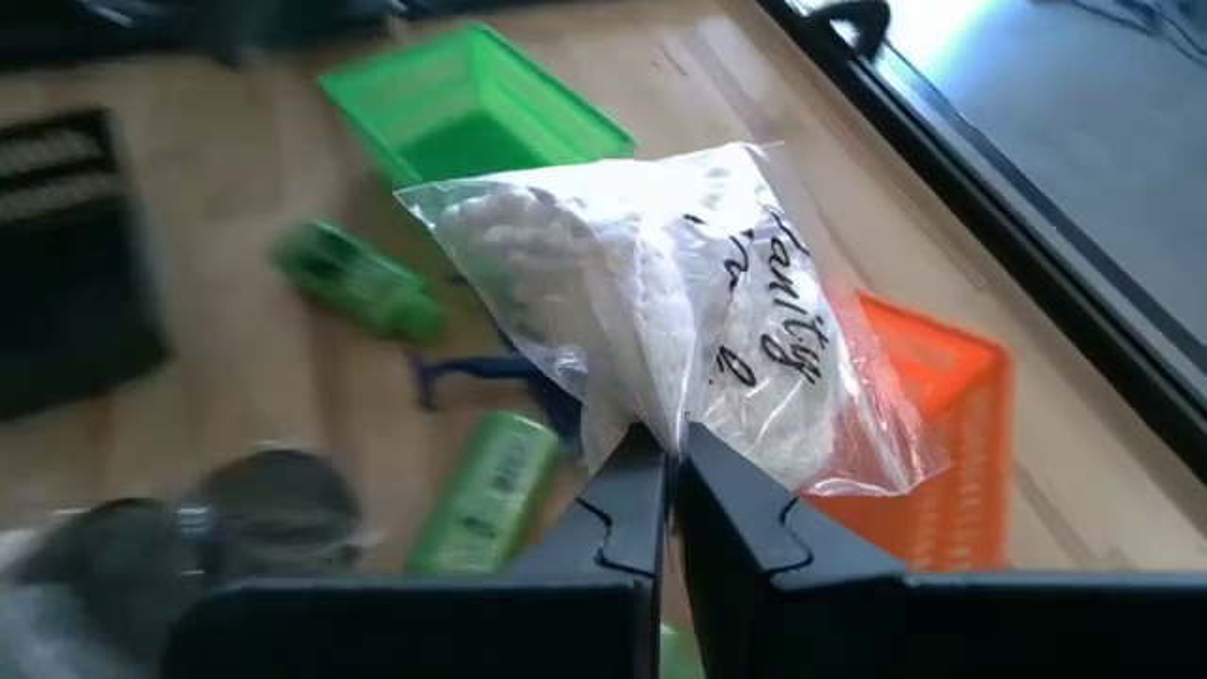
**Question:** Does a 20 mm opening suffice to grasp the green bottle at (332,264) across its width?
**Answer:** nope

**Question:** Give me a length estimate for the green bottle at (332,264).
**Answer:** 99 mm

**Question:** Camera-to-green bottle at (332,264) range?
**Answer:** 309 mm

